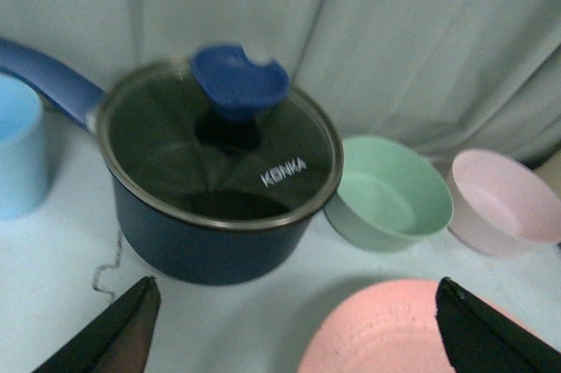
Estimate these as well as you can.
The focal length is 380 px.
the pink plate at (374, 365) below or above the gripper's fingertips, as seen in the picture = below
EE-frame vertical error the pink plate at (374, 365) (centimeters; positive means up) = -16.1
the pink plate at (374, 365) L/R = right
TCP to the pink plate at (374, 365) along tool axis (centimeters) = 9.2
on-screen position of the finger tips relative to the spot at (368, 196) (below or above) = below
